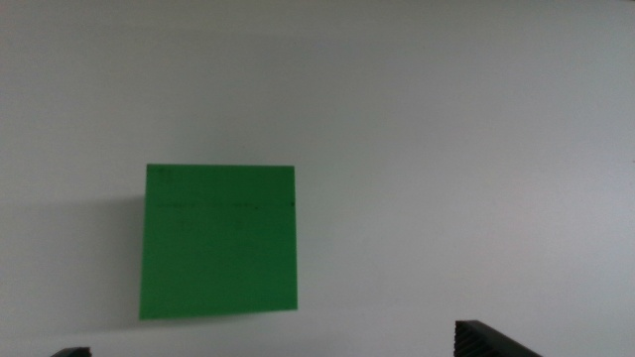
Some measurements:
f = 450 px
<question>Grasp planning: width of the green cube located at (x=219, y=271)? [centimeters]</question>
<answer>about 5.0 cm</answer>
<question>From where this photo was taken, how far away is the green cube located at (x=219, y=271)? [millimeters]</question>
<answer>about 150 mm</answer>
